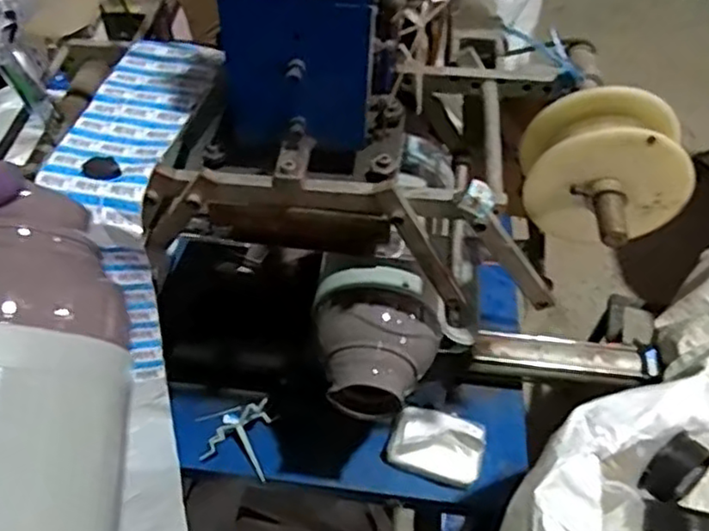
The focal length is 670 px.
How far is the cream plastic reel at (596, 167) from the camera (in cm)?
61.6
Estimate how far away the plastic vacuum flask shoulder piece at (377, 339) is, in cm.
76.5
